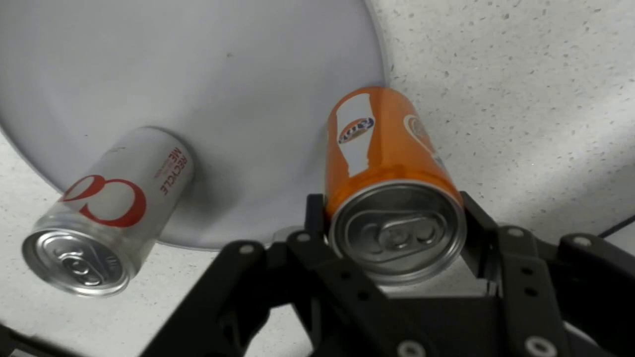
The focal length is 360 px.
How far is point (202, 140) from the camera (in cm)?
26.5
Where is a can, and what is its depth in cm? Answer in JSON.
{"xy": [91, 239], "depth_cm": 18.0}
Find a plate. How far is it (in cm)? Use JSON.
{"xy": [230, 72], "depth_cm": 23.7}
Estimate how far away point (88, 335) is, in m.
0.421
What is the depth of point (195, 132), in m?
0.262
